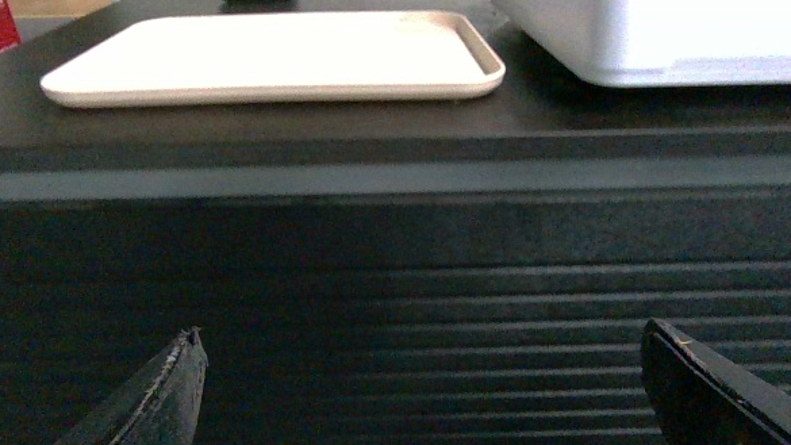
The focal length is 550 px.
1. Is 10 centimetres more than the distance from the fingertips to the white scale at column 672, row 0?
no
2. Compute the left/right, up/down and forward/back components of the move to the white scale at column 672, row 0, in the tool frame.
right by 14.9 centimetres; up by 2.4 centimetres; forward by 22.3 centimetres
